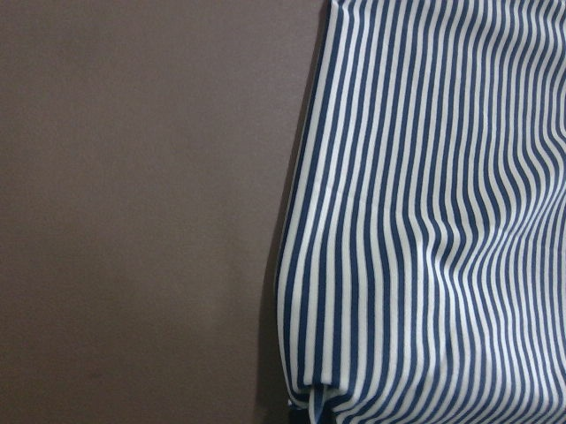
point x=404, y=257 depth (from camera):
19 cm
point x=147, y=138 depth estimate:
17 cm
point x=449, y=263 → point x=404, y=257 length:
3 cm
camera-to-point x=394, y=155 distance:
21 cm
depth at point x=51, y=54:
16 cm
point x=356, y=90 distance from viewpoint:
21 cm
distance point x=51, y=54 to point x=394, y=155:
16 cm
